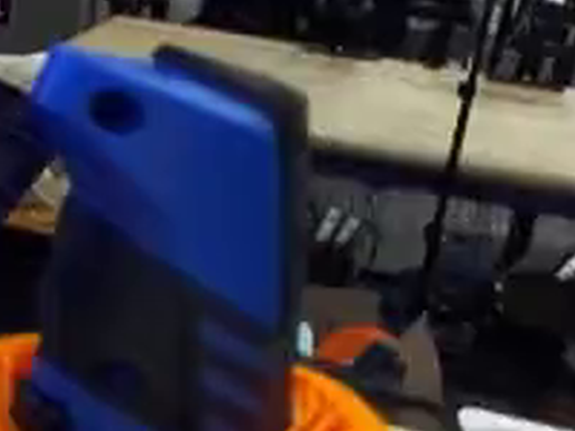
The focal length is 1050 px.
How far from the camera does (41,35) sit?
10.245 ft

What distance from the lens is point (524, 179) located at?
2.186 metres

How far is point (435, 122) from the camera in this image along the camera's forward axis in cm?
253.6

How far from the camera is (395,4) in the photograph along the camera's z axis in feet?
12.389

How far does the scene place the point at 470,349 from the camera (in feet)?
9.070

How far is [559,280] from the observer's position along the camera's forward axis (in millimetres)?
2740

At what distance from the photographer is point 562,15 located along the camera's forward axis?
2.894 metres

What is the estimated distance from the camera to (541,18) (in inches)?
114.30
